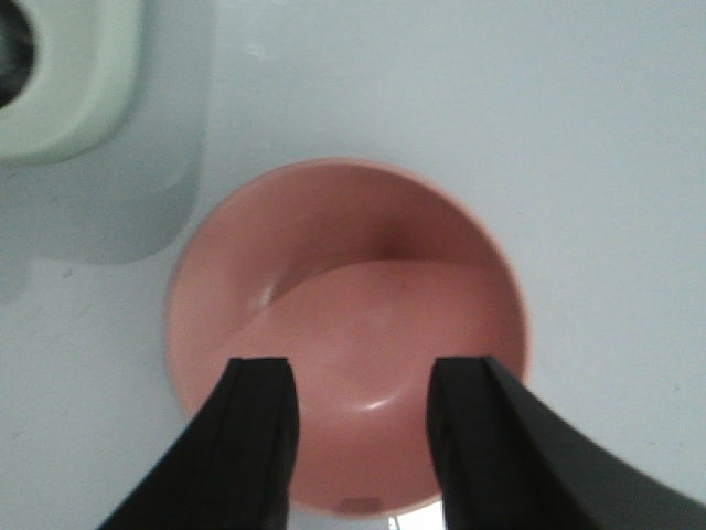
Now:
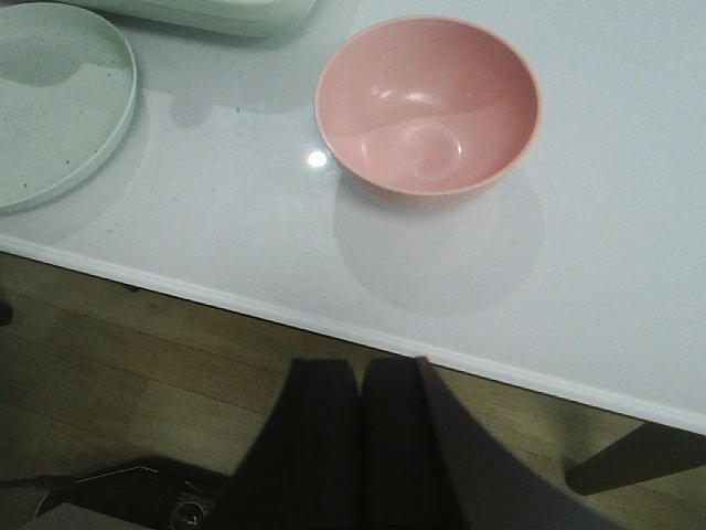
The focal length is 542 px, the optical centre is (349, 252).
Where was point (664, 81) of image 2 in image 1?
out of view
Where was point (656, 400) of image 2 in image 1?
out of view
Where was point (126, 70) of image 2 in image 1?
out of view
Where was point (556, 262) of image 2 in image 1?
hidden
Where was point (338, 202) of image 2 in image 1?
hidden
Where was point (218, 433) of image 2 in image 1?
hidden
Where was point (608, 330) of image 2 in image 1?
out of view
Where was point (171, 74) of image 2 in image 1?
out of view
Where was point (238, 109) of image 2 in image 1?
[63, 271]
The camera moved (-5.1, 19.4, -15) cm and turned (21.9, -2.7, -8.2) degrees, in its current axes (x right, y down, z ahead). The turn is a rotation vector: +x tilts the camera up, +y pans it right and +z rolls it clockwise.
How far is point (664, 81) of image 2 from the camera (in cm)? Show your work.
In image 1: out of view, so can't triangulate
Estimated depth ≈ 39.8 cm
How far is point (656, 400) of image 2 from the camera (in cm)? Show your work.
In image 1: out of view, so can't triangulate
Estimated depth ≈ 30.4 cm
